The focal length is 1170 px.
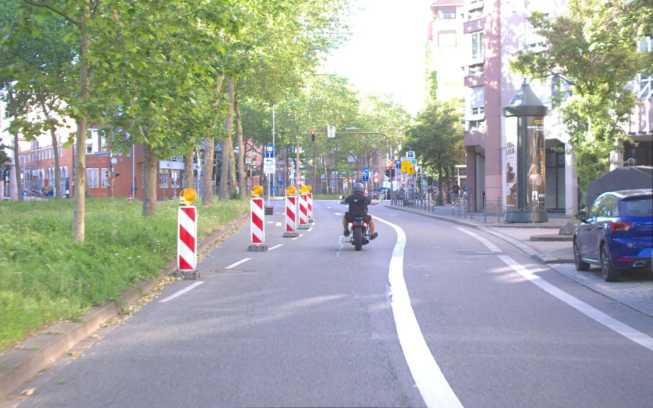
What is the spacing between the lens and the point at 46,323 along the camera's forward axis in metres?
10.6

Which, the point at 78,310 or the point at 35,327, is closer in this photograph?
the point at 35,327

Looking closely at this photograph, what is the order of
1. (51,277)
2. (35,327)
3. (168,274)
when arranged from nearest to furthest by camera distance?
(35,327) < (51,277) < (168,274)

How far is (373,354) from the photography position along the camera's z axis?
10.6 m

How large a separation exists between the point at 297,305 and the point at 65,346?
16.6ft

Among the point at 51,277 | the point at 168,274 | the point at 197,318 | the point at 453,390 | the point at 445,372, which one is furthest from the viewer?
the point at 168,274

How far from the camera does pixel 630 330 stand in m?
12.7

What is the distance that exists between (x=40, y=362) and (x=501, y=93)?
4828 centimetres

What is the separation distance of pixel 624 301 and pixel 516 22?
132ft

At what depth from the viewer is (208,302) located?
15.1 meters

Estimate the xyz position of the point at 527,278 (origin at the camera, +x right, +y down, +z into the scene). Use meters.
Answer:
(3.38, 1.31, 19.39)

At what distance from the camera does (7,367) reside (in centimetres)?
859

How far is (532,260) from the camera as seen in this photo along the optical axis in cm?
2456

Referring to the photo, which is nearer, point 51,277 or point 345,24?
point 51,277

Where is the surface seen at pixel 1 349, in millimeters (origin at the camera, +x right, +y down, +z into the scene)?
(-2531, 1164, 9126)

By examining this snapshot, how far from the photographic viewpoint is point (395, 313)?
549 inches

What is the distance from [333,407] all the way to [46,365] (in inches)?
104

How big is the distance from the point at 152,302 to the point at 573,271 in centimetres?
903

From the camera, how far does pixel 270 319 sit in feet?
43.5

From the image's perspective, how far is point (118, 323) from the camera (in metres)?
12.6

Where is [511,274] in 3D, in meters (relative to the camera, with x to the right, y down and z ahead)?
(3.24, 1.29, 20.21)

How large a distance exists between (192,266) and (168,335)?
7.19m

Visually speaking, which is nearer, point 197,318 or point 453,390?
point 453,390
